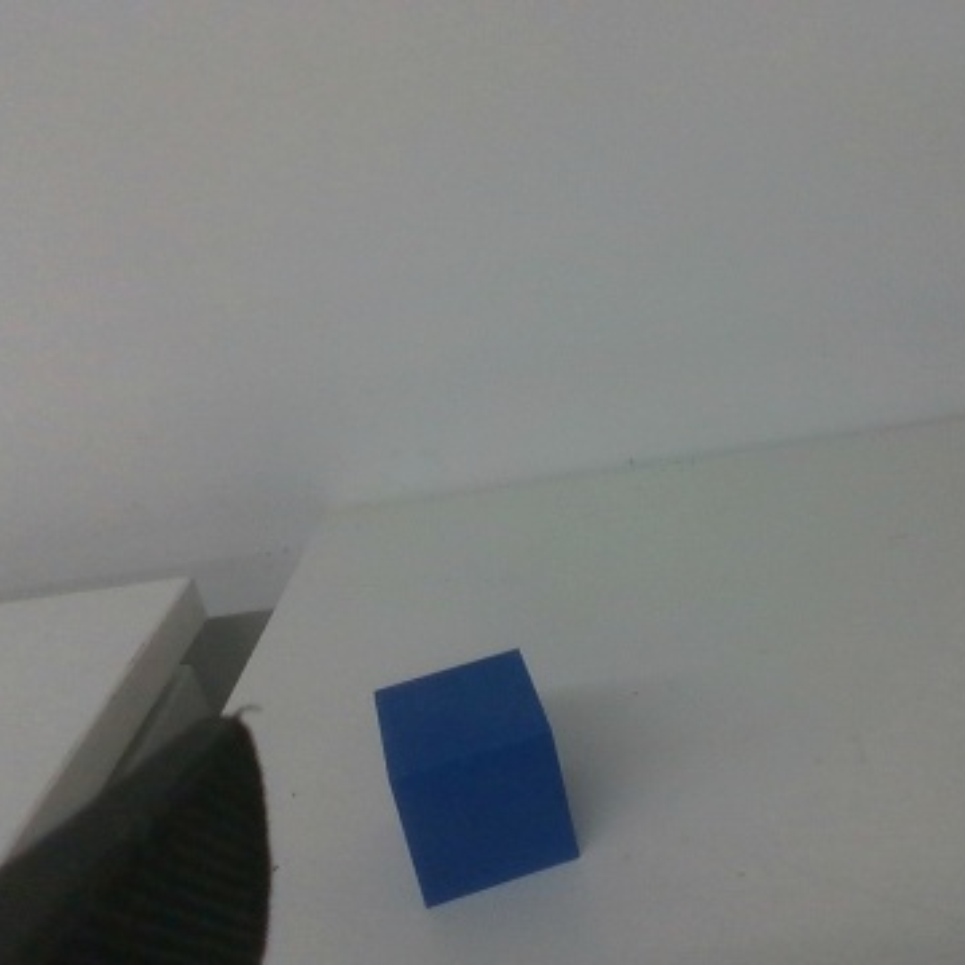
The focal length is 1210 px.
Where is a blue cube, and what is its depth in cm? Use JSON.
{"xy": [475, 773], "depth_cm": 35.9}
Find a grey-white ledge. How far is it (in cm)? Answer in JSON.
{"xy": [143, 709], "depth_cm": 55.3}
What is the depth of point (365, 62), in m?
0.561
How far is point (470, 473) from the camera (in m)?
0.655
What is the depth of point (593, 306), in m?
0.611
